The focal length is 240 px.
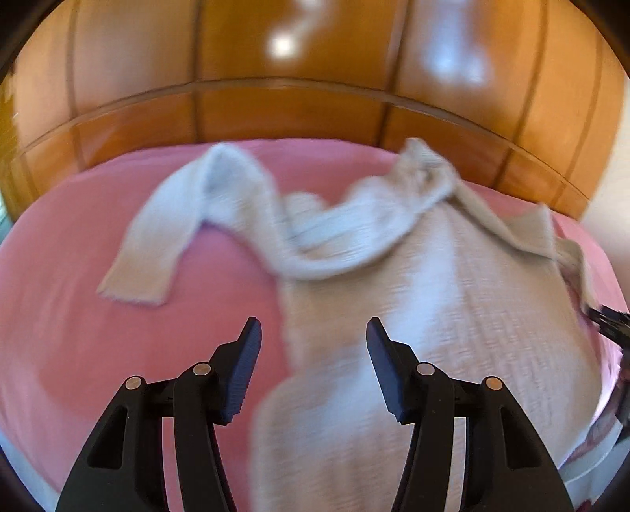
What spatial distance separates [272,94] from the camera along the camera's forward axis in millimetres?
374

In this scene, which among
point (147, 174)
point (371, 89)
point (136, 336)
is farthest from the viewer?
point (371, 89)

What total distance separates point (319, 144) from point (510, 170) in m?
0.576

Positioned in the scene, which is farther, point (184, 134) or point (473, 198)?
point (184, 134)

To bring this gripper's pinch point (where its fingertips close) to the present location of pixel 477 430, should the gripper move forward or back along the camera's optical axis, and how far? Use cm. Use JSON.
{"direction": "back", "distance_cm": 8.4}

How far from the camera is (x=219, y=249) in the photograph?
0.727 feet

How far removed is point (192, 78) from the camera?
1.029 ft

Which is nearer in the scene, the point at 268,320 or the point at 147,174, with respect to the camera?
the point at 268,320

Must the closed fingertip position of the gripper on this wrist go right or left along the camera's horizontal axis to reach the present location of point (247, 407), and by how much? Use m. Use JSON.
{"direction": "left", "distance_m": 0.044}

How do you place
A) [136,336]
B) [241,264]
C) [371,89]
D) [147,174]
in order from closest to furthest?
[136,336], [241,264], [147,174], [371,89]

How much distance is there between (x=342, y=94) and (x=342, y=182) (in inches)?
9.00

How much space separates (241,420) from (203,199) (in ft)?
0.690

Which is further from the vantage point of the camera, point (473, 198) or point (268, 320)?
point (473, 198)

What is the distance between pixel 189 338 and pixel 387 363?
149mm

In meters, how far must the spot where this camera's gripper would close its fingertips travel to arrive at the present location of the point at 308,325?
0.046

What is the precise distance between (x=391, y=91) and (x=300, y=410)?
1.738 ft

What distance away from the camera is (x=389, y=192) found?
0.264 metres

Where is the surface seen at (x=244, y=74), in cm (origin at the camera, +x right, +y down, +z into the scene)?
(-12.9, -34.1, 32.9)

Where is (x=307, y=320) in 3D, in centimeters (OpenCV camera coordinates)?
(-0.6, 4.3, 17.8)

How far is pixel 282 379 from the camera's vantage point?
14.9 cm

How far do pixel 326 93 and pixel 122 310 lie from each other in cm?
47.3

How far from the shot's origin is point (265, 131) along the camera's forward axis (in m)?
0.425

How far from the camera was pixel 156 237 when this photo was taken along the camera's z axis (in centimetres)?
21.4

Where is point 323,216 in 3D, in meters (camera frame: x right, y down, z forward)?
(0.008, -0.042, 0.223)

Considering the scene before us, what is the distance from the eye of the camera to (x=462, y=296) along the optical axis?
0.651ft

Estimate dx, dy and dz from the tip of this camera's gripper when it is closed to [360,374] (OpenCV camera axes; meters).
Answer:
(0.030, 0.040, 0.017)

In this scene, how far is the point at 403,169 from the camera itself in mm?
311
